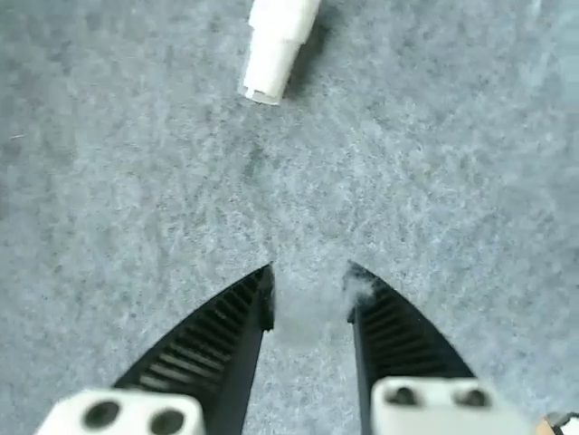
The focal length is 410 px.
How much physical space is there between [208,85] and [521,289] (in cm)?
16.9

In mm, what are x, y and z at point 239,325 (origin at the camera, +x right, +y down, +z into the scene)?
(-13, 28, 105)

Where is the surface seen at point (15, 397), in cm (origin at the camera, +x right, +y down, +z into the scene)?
(-17.1, 11.2, 25.4)

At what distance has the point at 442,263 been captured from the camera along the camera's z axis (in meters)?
0.190

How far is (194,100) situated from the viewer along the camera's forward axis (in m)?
0.175

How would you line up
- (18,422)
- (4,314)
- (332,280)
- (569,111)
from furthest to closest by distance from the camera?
1. (18,422)
2. (4,314)
3. (332,280)
4. (569,111)

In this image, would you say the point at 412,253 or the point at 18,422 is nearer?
the point at 412,253

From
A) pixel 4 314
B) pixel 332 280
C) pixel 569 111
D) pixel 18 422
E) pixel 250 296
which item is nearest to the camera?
pixel 250 296

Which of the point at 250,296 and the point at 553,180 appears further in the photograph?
the point at 553,180

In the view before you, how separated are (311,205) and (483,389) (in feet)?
0.385

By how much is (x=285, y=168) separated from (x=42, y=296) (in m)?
0.152

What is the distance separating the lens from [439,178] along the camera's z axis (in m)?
0.175

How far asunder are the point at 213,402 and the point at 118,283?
0.500ft

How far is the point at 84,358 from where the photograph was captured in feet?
0.770

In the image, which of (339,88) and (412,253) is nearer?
(339,88)

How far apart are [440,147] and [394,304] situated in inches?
3.43

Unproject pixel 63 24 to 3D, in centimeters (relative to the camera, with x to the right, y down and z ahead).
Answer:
(-9.5, -8.1, 17.1)

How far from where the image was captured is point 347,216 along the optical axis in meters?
0.186

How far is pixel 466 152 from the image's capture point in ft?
0.558

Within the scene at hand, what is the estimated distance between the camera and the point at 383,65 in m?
0.162

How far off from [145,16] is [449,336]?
0.200 m

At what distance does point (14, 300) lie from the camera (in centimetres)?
22.5

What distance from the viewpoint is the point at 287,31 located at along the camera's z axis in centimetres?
14.5
